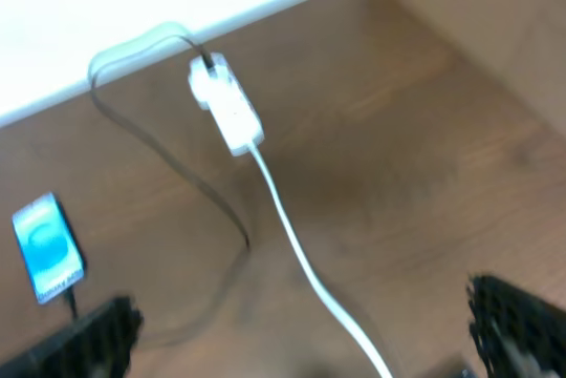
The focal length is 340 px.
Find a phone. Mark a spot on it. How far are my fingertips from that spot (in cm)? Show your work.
Where the fingertips would meet: pixel (289, 312), depth ≈ 9.5 cm
Phone: pixel (47, 245), depth ≈ 52.0 cm
Ahead = object depth - fingertip depth = 52.0 - 9.5 = 42.5 cm
Right of the fingertips ≈ -37.4 cm
Down from the fingertips ≈ 5.4 cm
Distance = √(ahead² + right² + down²) = √(42.5² + (-37.4)² + 5.4²) = 56.9 cm
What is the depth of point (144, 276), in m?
0.491
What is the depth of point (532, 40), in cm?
51.5
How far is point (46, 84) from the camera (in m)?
0.647
